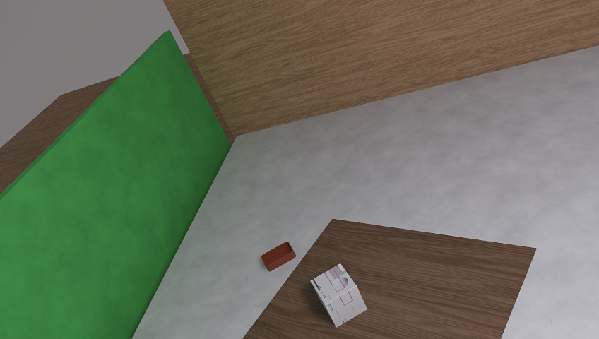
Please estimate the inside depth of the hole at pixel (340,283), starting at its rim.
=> 11 mm.
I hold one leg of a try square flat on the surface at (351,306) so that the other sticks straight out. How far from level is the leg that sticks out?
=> 0°.
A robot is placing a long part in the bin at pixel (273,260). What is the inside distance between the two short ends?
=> 62 mm.
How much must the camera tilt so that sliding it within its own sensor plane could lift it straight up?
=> 30°.
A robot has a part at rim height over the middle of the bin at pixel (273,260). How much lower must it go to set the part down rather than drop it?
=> 14 mm.
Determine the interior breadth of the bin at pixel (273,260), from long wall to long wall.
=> 39 mm.
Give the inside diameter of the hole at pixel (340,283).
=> 28 mm.
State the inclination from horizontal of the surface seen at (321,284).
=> 0°.
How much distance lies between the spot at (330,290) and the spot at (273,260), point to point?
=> 247 mm.
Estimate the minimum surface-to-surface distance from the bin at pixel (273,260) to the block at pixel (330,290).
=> 157 mm.
